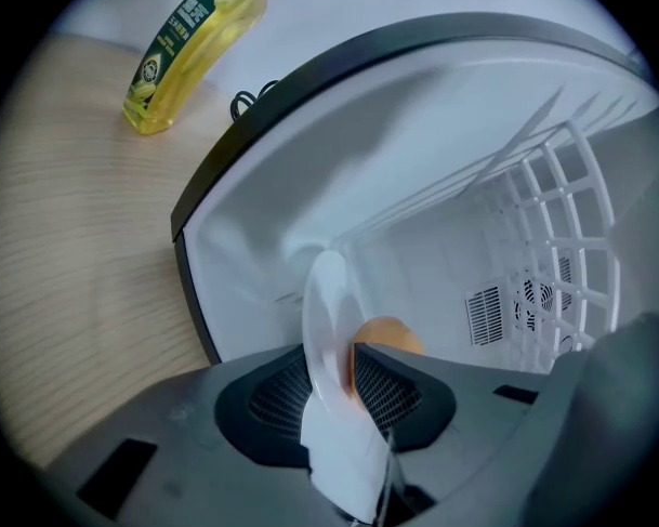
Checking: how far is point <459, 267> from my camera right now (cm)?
The depth is 18.1cm.
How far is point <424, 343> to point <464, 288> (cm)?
I get 9.8cm.
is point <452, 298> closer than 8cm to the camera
no
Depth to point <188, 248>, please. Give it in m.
Roughly 0.065m from the viewpoint.
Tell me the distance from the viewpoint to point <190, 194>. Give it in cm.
Around 5.9cm.
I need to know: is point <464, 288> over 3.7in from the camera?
yes
